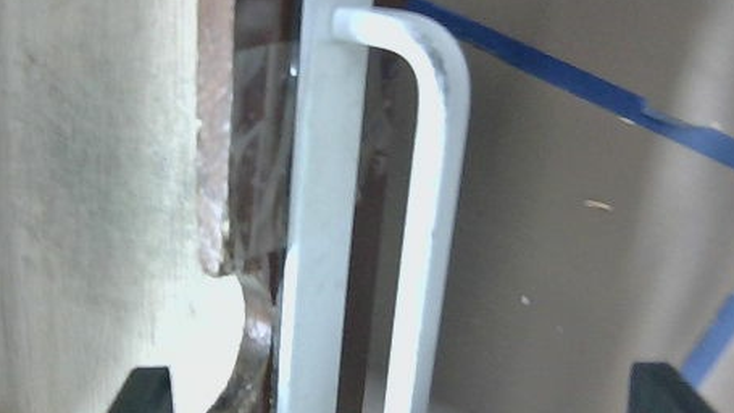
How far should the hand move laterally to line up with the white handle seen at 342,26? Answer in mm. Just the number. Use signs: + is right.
-12

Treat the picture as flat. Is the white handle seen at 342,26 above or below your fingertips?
above

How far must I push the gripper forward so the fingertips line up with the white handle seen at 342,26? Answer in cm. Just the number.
1.6

